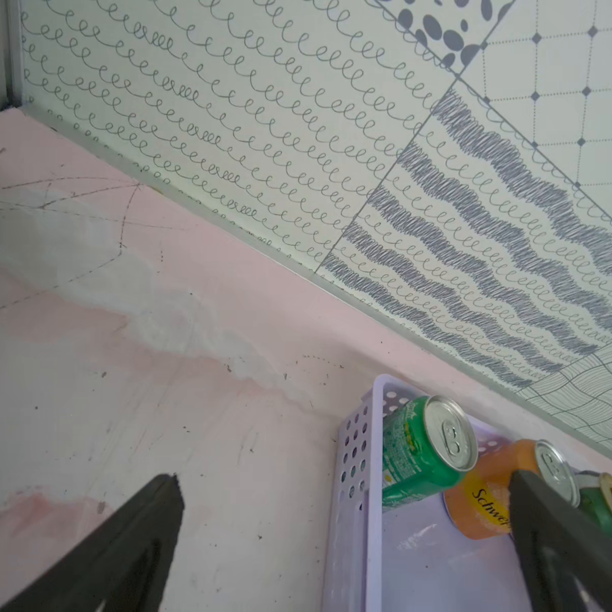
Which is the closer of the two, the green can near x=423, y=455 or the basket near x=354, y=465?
the green can
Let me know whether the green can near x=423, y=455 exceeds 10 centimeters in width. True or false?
false
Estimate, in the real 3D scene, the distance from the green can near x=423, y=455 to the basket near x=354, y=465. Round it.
around 7 centimeters
